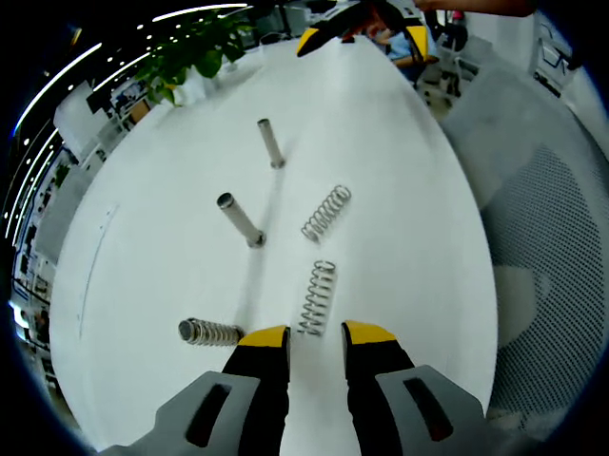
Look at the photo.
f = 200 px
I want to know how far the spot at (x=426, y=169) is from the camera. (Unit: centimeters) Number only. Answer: 18.2
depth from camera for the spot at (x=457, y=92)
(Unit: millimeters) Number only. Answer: 1508
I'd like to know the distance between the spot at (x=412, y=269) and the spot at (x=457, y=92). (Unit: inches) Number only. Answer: 108.2
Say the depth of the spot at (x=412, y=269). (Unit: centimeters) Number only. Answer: 13.6
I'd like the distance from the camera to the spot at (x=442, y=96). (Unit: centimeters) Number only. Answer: 163.7
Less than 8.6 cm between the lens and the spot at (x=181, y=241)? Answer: No.
